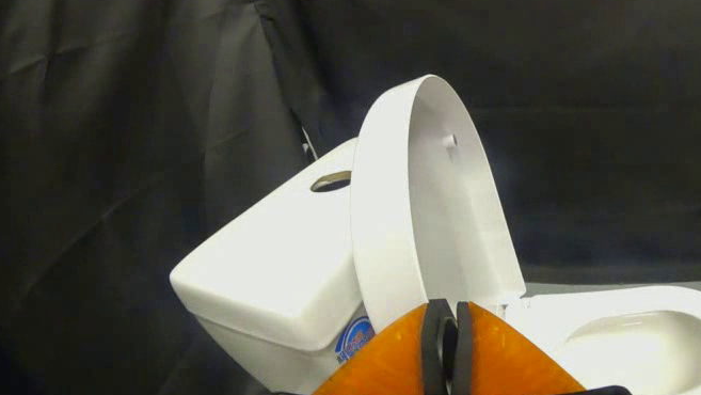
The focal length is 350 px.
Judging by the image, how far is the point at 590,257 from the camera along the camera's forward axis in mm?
1013

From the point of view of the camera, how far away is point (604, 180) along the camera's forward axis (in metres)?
0.842

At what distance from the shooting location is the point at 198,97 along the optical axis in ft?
3.007

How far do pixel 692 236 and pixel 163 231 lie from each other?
169.1cm

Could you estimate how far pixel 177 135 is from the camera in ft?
2.912

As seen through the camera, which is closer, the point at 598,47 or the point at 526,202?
the point at 598,47

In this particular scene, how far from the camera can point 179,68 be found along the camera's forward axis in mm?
862

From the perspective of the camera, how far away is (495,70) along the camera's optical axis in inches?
32.30

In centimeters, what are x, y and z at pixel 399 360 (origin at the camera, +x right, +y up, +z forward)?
(1.3, -6.3, 10.5)

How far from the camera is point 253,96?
3.374ft

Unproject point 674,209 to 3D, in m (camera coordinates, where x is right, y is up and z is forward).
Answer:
(1.020, -0.076, 0.767)

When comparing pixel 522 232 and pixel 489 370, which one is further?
pixel 522 232

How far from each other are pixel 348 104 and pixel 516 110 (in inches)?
20.86

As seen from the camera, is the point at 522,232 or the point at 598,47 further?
the point at 522,232

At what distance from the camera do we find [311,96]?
113.5 centimetres

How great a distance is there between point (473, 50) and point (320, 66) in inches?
19.80

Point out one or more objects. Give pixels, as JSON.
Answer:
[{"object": "white toilet lid", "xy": [421, 199]}, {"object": "white tank", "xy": [277, 267]}]

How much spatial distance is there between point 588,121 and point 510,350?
94.4 cm
